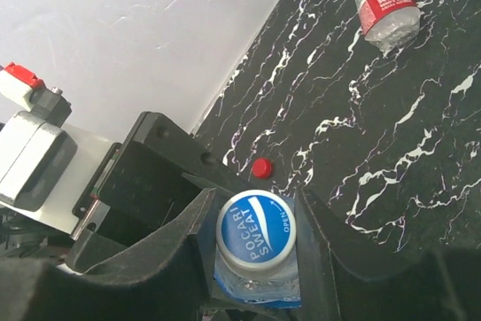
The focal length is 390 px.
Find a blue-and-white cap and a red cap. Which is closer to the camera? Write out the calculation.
Blue-and-white cap: pixel (255, 231), depth ≈ 13.3 cm
Red cap: pixel (263, 165), depth ≈ 61.0 cm
Depths: 13.3 < 61.0
Answer: blue-and-white cap
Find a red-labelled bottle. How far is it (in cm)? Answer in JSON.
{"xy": [385, 4], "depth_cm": 49.2}
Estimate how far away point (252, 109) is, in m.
0.677
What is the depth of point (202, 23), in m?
0.722
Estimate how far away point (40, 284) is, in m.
0.035
